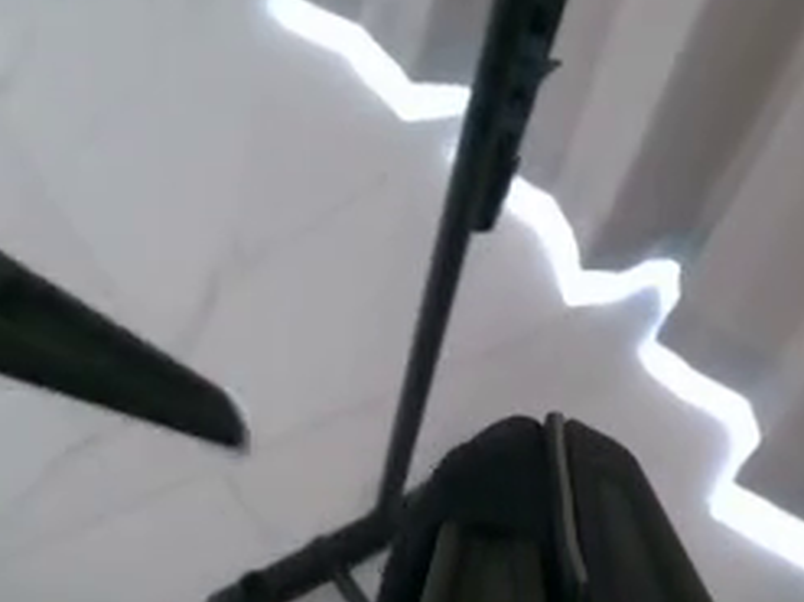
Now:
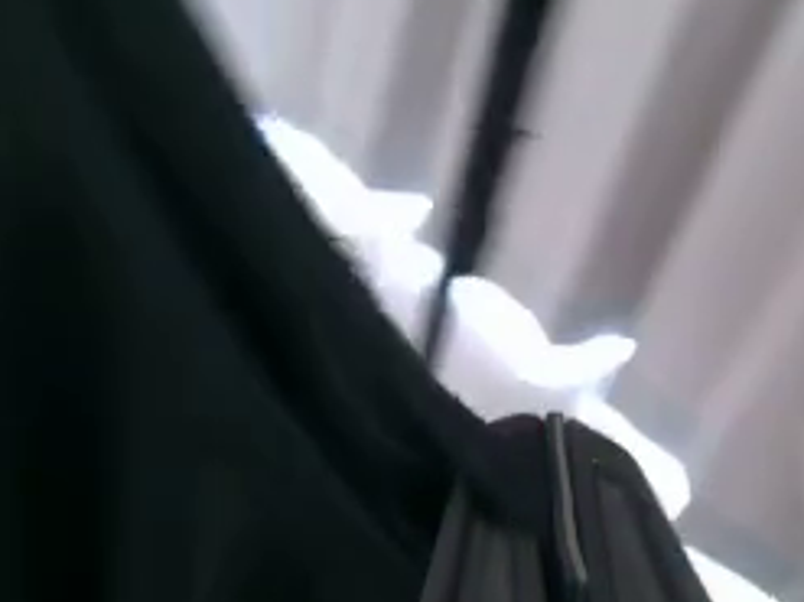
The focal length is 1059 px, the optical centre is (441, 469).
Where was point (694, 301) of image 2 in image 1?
[743, 236]
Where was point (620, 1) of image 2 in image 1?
out of view
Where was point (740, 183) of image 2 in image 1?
[802, 102]
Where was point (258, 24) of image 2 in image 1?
out of view
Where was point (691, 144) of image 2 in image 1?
[744, 53]
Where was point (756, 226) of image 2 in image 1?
out of view
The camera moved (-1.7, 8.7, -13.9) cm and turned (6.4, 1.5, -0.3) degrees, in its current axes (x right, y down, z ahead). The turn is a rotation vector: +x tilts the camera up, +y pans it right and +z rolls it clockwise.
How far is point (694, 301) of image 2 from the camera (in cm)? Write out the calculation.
Same point in image 1: (743, 236)
Lens distortion: small
Corrected for the turn = (743, 236) rotated by (-6.4, -1.5, 0.3) degrees = (709, 360)
Disparity in y = 360 − 301 = 59 px
Pixels from centre = 360 − 469 = -109 px
Depth = (focal length × move down − pixels from centre × move ahead) / disparity = (1059 × 8.7 − (-109) × (-13.9)) / 59 = (9213.3 − 1515.1) / 59 = 7698.2 / 59 = 130.5 cm
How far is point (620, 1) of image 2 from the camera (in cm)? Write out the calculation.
Same point in image 1: out of view, so can't triangulate
Depth by eye ≈ 119.5 cm
